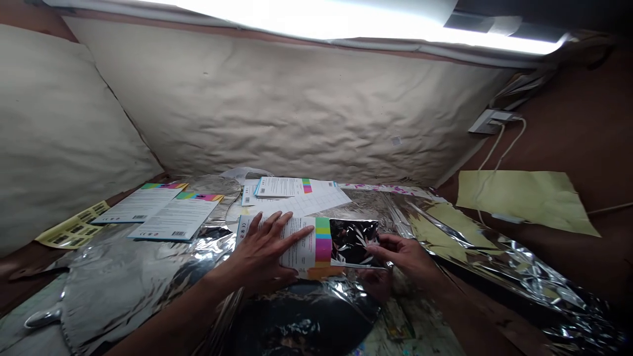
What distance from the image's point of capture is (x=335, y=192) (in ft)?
2.021

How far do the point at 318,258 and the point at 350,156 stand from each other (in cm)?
44.3

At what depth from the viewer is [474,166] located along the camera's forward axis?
1.863 feet

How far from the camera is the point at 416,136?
0.537 meters

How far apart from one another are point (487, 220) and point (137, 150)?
48.88 inches

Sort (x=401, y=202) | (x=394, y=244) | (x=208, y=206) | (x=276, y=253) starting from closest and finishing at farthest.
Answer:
(x=276, y=253) < (x=394, y=244) < (x=208, y=206) < (x=401, y=202)

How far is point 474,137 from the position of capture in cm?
54.7

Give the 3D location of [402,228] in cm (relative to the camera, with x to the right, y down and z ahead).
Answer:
(28.9, 20.8, 47.9)

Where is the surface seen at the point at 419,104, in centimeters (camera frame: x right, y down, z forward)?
(32.4, -28.5, 45.4)

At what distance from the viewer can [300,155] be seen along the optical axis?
23.25 inches

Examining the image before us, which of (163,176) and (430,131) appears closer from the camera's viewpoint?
(430,131)

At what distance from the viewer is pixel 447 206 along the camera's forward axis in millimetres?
618

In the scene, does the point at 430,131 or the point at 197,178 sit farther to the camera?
the point at 197,178

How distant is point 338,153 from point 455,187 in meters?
0.557

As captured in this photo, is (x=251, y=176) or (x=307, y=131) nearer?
(x=307, y=131)

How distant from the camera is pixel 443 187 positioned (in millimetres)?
715

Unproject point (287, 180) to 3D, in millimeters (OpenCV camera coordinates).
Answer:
(-89, 17, 631)

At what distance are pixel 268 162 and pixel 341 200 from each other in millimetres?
341

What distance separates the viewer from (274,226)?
31.1 centimetres

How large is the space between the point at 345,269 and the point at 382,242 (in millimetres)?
153

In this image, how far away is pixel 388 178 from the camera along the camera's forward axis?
702 millimetres

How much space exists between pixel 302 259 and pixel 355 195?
40.0 cm

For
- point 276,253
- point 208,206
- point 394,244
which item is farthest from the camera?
point 208,206
